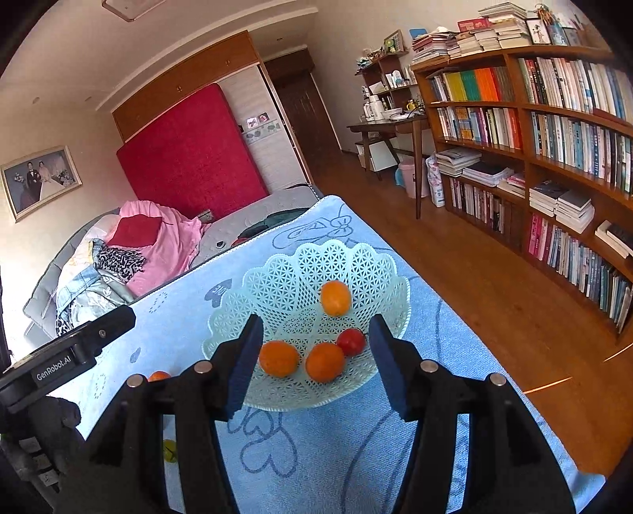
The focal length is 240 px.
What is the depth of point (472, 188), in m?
1.309
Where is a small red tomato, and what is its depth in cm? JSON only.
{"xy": [350, 339], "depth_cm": 21.5}
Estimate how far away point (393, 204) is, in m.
2.068
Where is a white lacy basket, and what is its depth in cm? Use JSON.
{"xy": [280, 291], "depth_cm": 31.6}
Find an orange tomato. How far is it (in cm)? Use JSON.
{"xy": [335, 293], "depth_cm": 26.0}
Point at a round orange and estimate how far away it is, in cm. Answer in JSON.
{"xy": [326, 359], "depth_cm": 19.3}
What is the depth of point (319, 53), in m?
3.106
